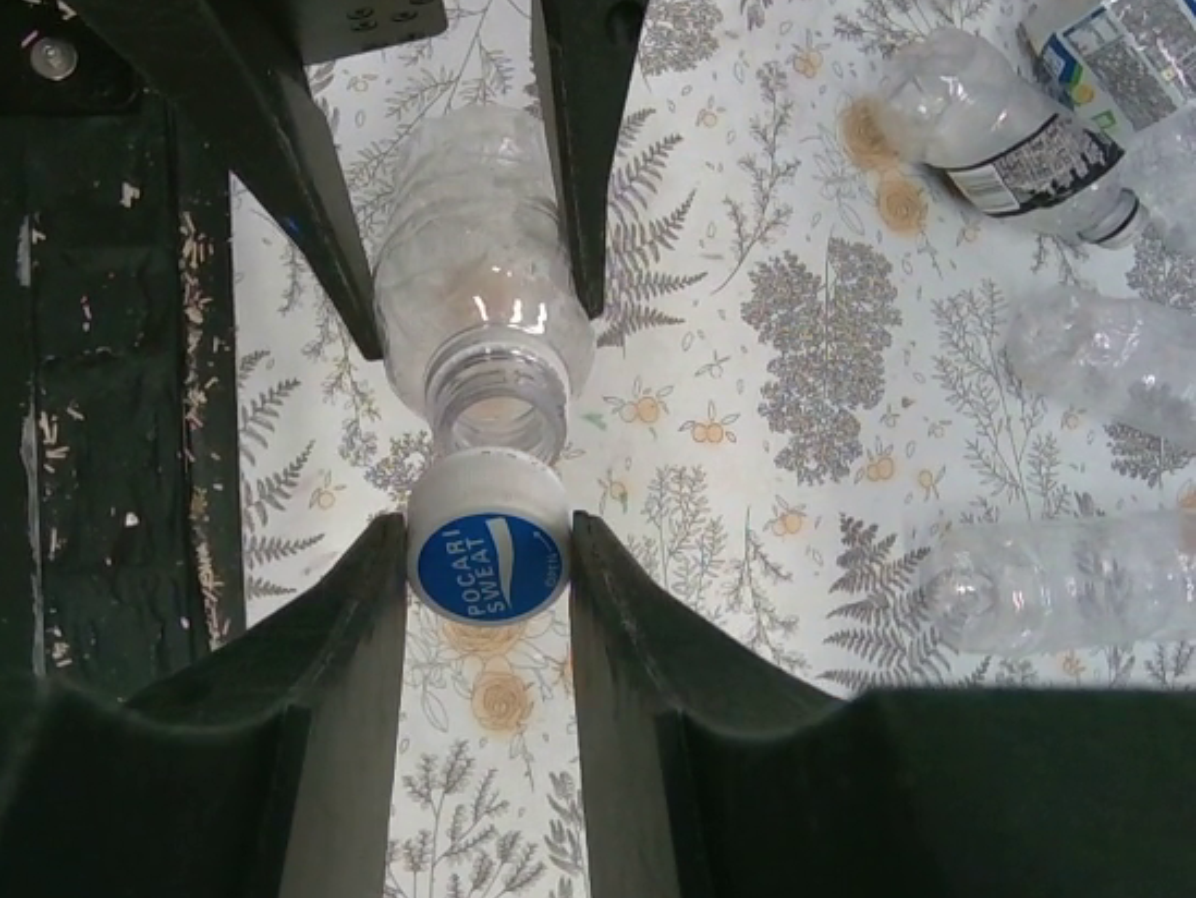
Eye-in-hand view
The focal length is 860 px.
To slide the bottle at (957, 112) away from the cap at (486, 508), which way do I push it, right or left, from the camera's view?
right
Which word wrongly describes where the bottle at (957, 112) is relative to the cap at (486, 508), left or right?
left
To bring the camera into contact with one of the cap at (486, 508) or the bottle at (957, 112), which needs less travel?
the cap
